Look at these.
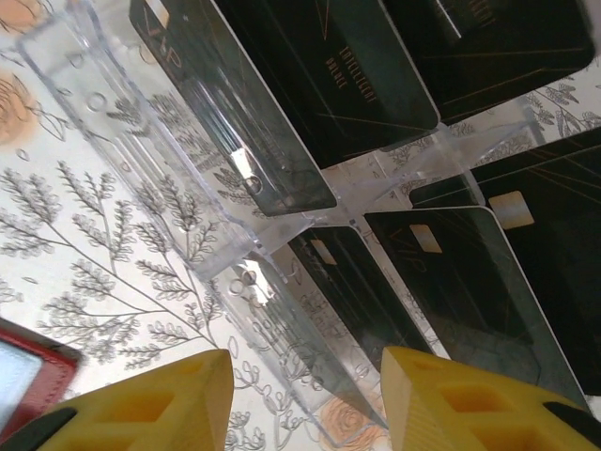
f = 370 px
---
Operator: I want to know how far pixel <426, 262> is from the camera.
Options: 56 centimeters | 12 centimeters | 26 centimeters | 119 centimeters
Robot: 12 centimeters
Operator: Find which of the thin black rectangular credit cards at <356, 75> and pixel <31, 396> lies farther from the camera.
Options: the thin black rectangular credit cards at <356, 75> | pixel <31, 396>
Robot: pixel <31, 396>
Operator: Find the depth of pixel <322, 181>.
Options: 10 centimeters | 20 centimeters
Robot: 10 centimeters
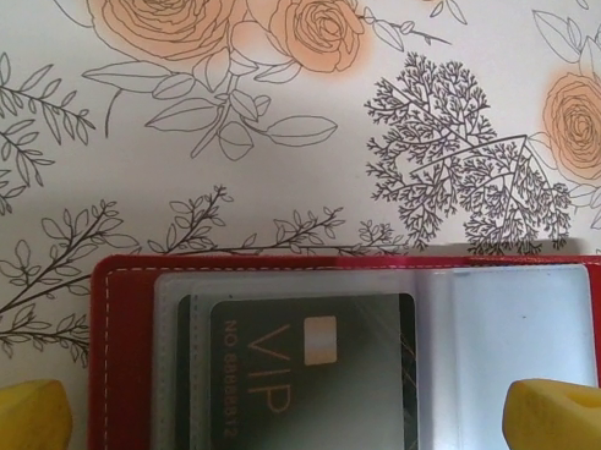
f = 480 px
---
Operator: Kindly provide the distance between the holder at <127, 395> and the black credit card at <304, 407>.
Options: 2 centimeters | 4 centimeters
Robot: 4 centimeters
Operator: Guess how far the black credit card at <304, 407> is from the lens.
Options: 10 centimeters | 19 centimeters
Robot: 10 centimeters
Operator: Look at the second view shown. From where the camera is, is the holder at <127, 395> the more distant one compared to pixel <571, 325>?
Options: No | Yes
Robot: No
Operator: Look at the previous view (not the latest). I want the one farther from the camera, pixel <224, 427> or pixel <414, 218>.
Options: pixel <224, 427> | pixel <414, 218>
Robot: pixel <414, 218>
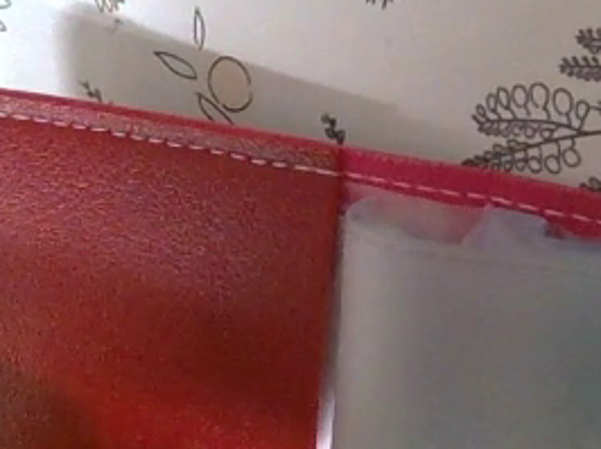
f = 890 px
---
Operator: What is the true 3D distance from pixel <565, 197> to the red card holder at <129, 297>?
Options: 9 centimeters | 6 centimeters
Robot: 6 centimeters
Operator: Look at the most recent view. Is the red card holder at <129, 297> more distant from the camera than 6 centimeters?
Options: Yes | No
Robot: Yes
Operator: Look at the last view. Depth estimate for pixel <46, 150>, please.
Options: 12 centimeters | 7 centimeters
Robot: 12 centimeters
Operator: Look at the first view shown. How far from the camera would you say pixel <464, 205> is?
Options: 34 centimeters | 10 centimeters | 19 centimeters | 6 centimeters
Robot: 10 centimeters
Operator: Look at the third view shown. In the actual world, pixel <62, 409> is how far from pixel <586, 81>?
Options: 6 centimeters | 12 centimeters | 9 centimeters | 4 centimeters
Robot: 9 centimeters
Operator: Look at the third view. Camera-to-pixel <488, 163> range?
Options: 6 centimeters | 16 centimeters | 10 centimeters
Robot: 10 centimeters
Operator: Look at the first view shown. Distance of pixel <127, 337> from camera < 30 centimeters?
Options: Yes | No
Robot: Yes
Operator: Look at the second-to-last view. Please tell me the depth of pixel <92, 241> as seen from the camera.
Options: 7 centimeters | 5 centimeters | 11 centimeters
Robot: 11 centimeters
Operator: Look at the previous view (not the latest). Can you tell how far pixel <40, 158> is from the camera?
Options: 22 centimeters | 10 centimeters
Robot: 10 centimeters
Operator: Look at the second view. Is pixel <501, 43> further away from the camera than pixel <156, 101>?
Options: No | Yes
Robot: Yes
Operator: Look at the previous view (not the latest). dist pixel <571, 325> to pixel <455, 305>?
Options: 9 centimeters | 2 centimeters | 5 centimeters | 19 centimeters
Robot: 5 centimeters
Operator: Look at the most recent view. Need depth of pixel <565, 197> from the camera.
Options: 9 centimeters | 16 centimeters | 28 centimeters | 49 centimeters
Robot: 9 centimeters
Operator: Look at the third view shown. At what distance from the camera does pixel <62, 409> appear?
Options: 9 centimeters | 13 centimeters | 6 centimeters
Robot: 13 centimeters
